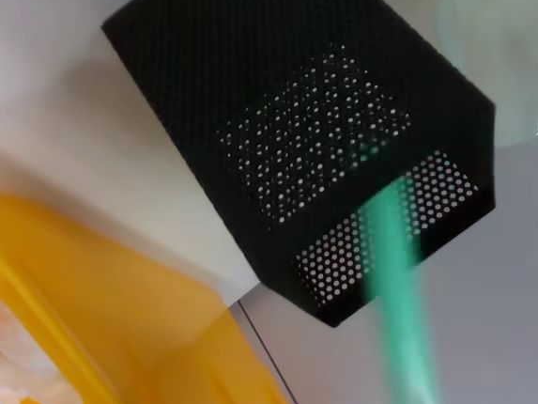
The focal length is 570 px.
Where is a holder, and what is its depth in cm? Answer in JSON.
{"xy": [300, 134], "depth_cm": 15.0}
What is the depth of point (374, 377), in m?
0.361
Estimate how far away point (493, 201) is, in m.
0.192
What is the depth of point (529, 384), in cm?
32.8
